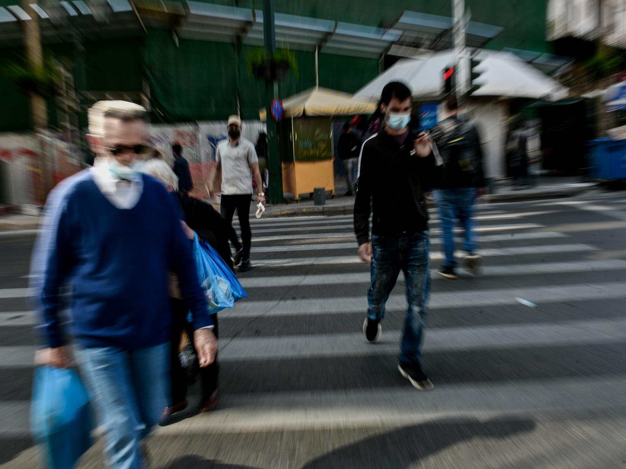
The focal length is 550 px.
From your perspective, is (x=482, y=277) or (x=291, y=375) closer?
(x=291, y=375)

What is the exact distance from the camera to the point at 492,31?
26293 mm

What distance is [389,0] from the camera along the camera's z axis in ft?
77.1

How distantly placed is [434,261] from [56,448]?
6107mm

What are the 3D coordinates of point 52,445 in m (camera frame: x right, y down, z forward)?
(-0.92, 0.74, 1.92)

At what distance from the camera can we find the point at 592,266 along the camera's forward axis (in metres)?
6.83

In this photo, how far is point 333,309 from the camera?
18.0 feet

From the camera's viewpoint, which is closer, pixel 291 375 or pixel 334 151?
pixel 291 375

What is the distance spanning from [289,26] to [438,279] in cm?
1694

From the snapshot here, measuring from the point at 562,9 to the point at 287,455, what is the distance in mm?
36901

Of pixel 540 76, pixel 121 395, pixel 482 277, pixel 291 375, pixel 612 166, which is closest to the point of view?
pixel 121 395

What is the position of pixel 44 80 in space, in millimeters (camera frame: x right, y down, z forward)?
(-7004, -4006, 14154)

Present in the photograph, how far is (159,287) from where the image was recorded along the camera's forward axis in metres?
2.12

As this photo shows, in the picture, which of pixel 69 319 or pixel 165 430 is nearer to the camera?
pixel 69 319

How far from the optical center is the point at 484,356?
4.12 m

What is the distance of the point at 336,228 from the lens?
11006 mm

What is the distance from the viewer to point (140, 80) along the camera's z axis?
1865cm

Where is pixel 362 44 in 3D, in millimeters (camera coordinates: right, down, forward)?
(2042, -7955, 23127)

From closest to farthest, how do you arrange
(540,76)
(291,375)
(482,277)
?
(291,375), (482,277), (540,76)

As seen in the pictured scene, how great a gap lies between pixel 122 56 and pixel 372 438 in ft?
60.6

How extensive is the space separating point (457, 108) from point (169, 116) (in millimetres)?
14843

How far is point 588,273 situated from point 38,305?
243 inches

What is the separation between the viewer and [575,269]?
6.73 metres
